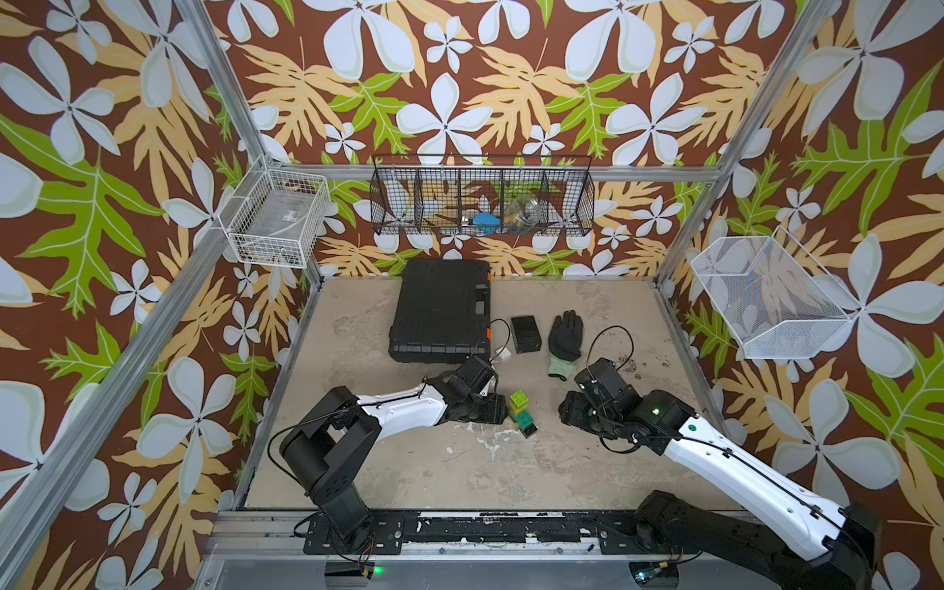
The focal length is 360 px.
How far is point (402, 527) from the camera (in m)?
0.76
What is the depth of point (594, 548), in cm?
73.9
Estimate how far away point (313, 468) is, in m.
0.46
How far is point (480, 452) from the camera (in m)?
0.87
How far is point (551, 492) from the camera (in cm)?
81.3
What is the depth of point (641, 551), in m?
0.73
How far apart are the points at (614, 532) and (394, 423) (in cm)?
54.7
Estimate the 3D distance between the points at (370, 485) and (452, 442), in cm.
20.8
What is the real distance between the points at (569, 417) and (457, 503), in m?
0.33
